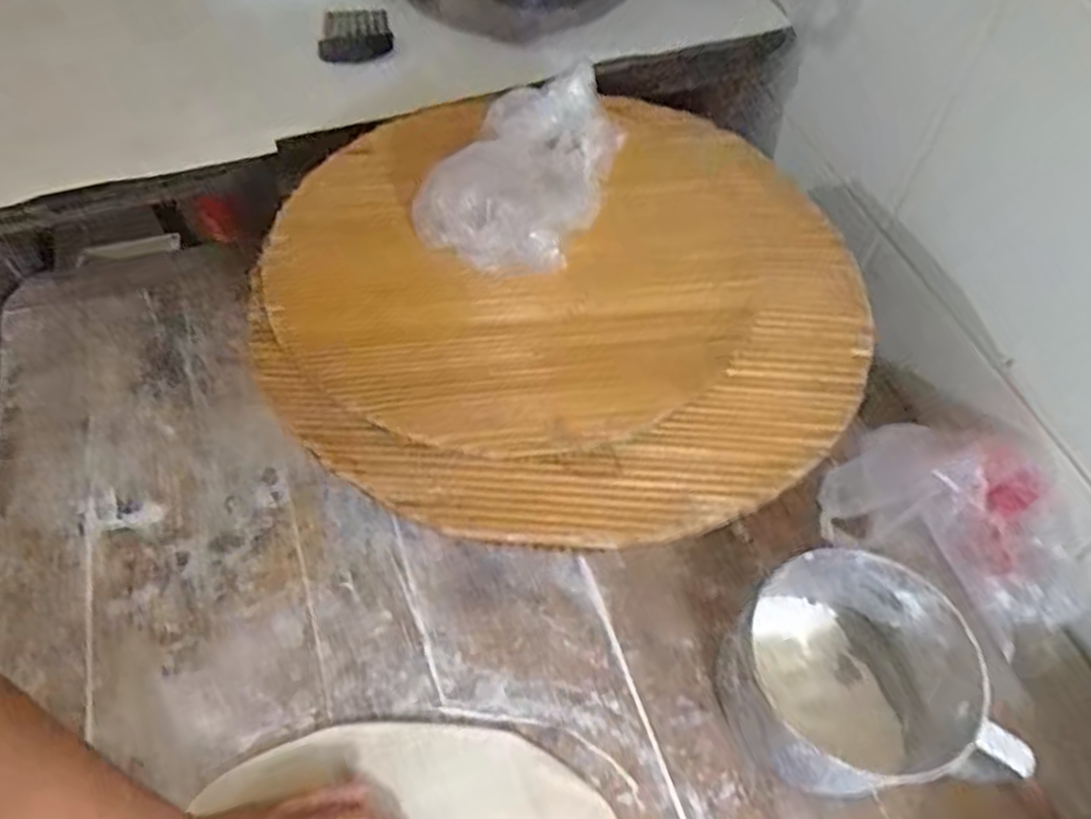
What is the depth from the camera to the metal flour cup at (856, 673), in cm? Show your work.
Opposite edges: (715, 673), (988, 673)
Real size across the line of sight ≈ 18.5 cm
Size in the image = 988 − 715 = 273 px
Focal length ≈ 760 px
Depth = focal length × real size ÷ size in the image = 760 × 18.5 ÷ 273 = 51.5 cm
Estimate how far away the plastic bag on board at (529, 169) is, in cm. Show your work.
Opposite edges: (593, 70), (430, 247)
Real size across the line of sight ≈ 18.1 cm
Size in the image = √((593 − 430)² + (247 − 70)²) = 241 px
Depth = focal length × real size ÷ size in the image = 760 × 18.1 ÷ 241 = 57.1 cm
